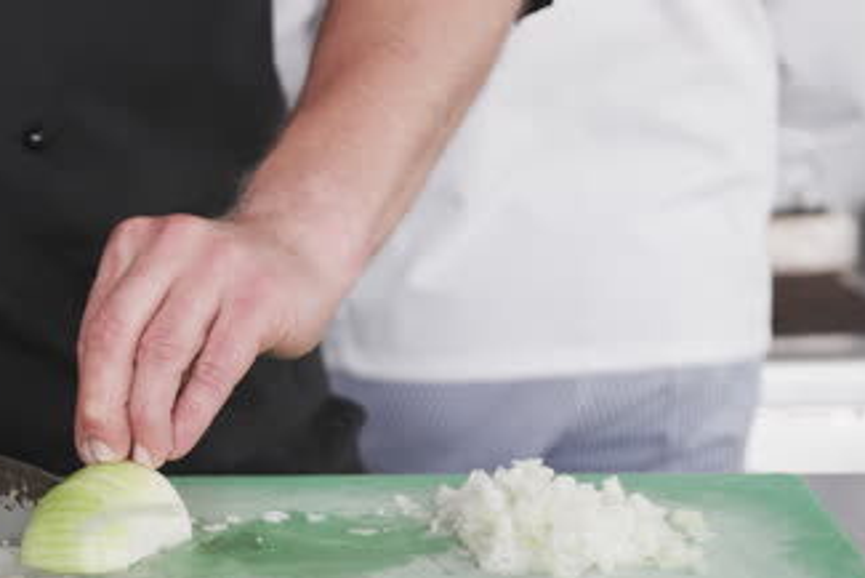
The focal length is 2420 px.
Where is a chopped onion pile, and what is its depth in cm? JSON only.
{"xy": [565, 526], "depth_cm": 116.6}
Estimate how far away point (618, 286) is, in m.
1.631
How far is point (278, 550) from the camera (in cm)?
122.0
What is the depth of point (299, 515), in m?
1.269
